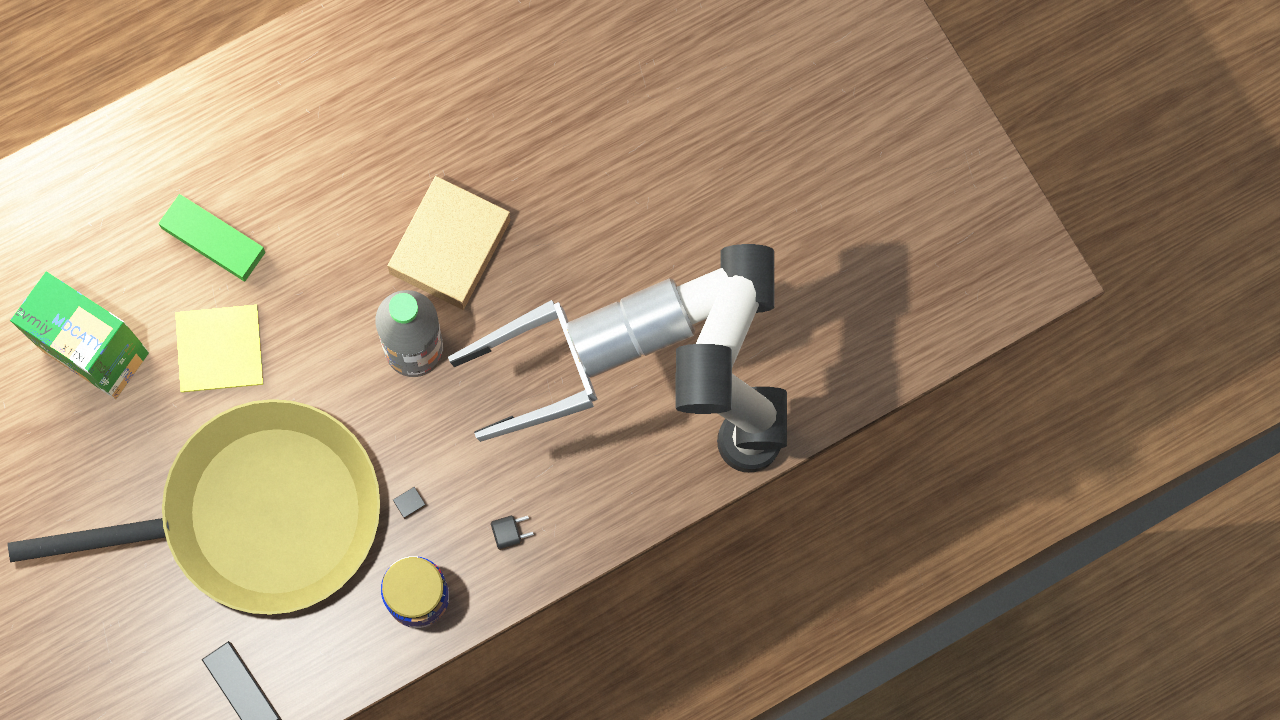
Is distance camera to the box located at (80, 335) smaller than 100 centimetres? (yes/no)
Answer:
No
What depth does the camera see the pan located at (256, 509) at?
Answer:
250 centimetres
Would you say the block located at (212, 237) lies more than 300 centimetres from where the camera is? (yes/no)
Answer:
No
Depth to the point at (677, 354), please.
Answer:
219 centimetres
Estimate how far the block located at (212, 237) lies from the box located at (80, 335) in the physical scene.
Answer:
23 centimetres
